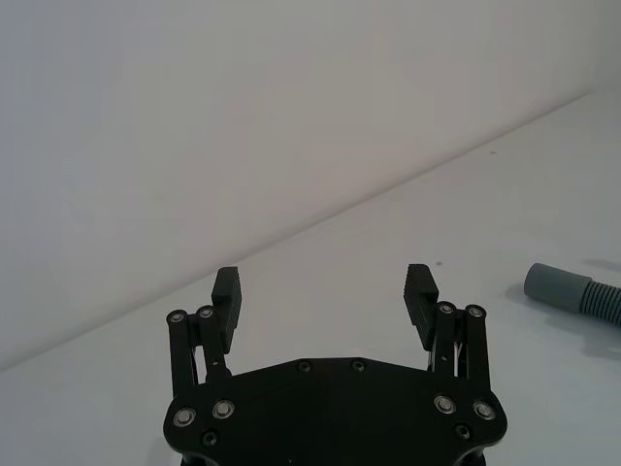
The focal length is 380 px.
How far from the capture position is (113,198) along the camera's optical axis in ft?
1.107

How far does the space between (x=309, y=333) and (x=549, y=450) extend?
0.550 feet

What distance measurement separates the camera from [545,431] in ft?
0.707

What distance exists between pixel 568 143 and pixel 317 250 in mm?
444

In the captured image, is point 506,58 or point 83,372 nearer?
point 83,372

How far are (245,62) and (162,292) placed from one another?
24.6 centimetres

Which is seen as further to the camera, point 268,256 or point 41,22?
point 268,256

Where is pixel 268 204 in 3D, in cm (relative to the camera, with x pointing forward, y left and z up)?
(42.6, 4.6, 3.4)

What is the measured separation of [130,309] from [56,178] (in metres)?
0.150

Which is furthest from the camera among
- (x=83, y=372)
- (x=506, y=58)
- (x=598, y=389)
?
(x=506, y=58)

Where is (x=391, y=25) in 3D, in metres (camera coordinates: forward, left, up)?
(0.431, -0.093, 0.238)

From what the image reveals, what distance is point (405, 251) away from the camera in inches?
14.85

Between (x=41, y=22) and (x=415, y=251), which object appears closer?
(x=41, y=22)

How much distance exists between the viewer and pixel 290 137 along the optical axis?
0.409m

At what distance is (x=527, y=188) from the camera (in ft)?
1.506

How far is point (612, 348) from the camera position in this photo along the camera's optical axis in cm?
25.7

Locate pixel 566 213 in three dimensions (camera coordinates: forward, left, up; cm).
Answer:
(40.2, -27.2, 2.3)

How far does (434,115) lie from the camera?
1.743 feet

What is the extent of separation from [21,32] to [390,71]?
358 millimetres

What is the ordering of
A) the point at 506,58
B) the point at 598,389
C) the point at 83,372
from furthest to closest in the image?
the point at 506,58 > the point at 83,372 > the point at 598,389

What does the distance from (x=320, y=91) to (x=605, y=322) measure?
0.327 m

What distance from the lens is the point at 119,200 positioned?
0.342 meters

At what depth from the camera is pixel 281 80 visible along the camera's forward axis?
378mm
